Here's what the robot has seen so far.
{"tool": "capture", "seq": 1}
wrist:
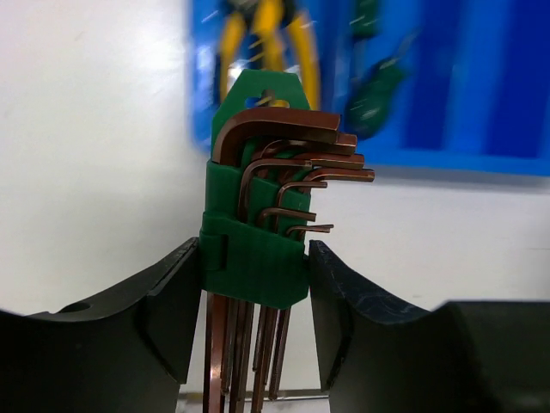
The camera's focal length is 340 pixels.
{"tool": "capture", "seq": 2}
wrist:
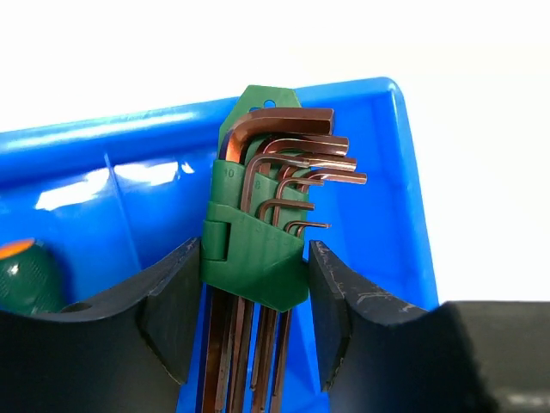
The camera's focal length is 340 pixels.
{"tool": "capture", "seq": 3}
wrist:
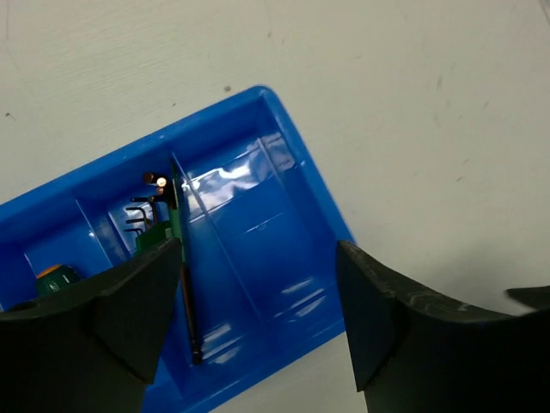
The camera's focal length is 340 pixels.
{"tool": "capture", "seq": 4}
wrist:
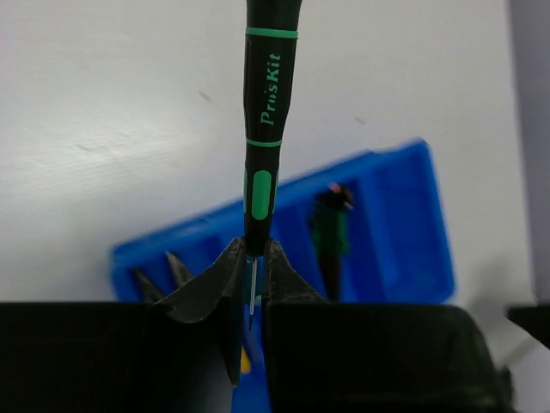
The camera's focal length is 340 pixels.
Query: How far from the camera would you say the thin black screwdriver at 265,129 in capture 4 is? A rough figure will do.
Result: 12 centimeters
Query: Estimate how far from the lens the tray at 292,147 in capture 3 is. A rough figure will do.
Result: 26 centimeters
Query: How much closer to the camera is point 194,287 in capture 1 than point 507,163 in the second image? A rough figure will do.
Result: 25 centimeters
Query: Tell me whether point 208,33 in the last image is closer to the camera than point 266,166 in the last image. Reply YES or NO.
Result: NO
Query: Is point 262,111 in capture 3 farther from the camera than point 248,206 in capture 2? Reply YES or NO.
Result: YES
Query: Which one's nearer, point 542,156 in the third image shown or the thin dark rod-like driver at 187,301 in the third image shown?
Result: the thin dark rod-like driver at 187,301 in the third image shown
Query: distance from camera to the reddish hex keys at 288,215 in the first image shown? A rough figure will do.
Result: 13 centimeters
